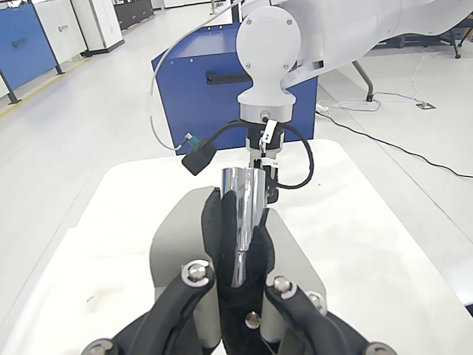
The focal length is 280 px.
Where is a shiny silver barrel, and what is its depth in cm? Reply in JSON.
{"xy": [247, 183], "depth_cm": 12.3}
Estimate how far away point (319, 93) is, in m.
2.716
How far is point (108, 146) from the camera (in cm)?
222.0
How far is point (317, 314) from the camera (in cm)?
8.1
